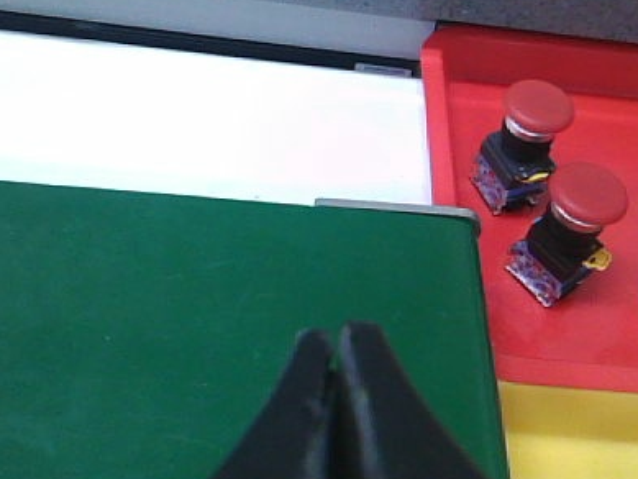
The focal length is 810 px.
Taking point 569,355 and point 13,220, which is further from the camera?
point 569,355

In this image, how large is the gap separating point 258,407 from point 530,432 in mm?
146

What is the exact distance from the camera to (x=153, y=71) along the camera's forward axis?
51.1cm

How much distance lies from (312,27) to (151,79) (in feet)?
0.35

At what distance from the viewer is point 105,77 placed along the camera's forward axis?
50.2 centimetres

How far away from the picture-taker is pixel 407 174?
48.3cm

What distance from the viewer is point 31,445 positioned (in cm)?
29.5

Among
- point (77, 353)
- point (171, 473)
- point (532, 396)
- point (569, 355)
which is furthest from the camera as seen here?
point (569, 355)

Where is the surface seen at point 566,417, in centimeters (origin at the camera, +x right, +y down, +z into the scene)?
(11.5, 8.2, 38.3)

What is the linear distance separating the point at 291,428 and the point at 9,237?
0.29 m

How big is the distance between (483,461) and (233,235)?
138 millimetres

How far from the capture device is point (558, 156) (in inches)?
19.71

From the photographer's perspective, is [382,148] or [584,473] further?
[382,148]

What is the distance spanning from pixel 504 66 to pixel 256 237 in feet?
0.80

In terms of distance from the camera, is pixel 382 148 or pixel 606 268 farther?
pixel 382 148

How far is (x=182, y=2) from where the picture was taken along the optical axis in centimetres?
49.9

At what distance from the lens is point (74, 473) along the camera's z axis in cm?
29.1

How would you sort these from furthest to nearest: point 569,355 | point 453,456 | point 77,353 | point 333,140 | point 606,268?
point 333,140 → point 606,268 → point 569,355 → point 77,353 → point 453,456

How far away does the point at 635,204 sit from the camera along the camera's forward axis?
0.48 meters

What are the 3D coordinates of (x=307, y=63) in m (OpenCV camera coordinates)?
(-0.008, -0.118, 0.535)

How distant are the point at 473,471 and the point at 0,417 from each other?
25.8 centimetres

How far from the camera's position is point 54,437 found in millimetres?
298

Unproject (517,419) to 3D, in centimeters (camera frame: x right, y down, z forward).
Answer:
(9.2, 8.3, 38.5)
